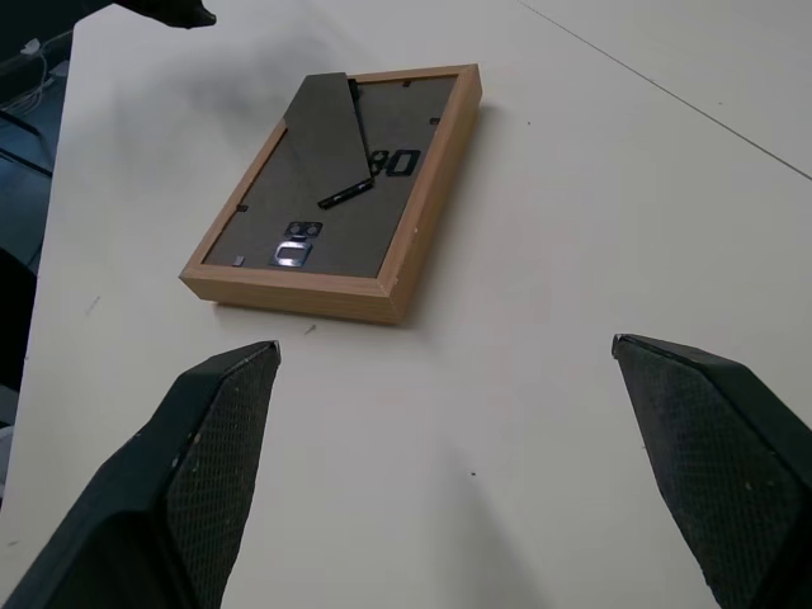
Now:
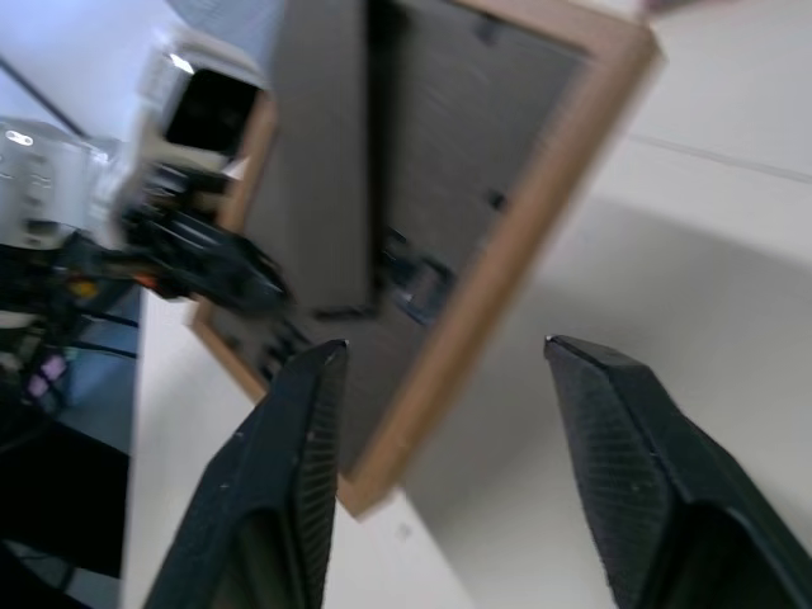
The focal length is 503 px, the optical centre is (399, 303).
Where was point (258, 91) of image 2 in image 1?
out of view
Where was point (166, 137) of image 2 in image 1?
out of view
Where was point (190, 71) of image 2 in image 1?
out of view
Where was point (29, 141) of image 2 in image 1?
out of view
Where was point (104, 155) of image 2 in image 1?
out of view
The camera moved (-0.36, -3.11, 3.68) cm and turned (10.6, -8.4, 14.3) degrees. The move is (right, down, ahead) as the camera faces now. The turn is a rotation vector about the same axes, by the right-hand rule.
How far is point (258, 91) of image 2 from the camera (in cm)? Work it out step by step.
Same point in image 1: out of view, so can't triangulate
Estimated depth: about 23.9 cm
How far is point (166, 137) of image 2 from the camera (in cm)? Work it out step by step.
Same point in image 1: out of view, so can't triangulate
Estimated depth: about 22.9 cm
